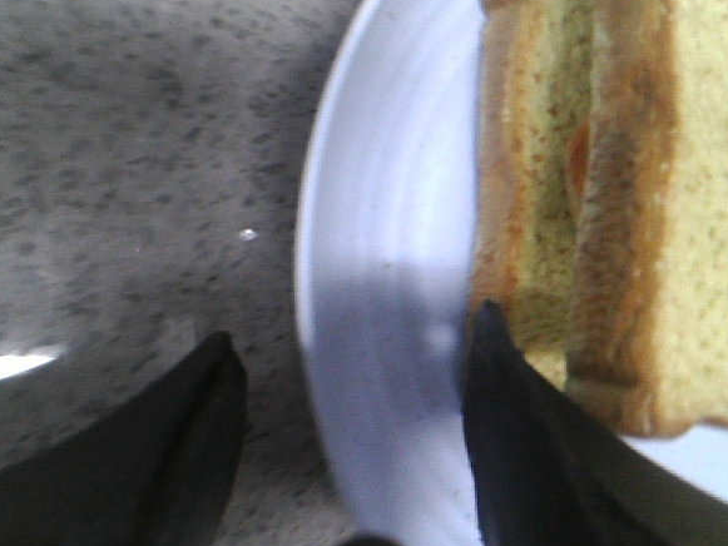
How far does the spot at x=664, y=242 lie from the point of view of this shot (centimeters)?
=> 10.4 cm
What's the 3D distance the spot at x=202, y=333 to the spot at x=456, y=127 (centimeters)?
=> 8.1 cm
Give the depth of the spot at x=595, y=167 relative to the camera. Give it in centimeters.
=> 11.6 cm
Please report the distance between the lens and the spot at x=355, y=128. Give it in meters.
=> 0.134 m
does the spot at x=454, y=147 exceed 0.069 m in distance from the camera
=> Yes
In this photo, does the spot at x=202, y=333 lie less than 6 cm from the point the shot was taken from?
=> No
